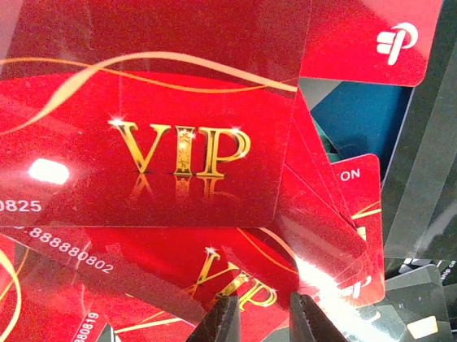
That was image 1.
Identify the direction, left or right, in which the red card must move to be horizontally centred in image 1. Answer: Left.
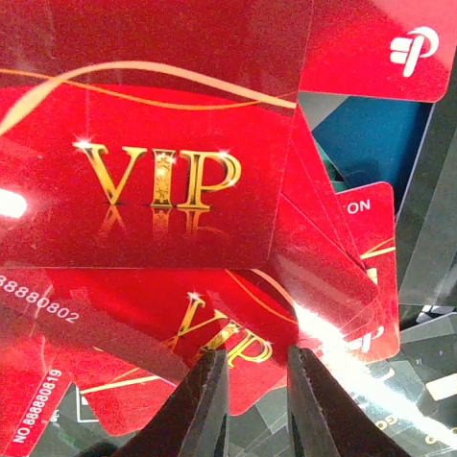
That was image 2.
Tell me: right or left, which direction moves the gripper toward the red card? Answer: Right.
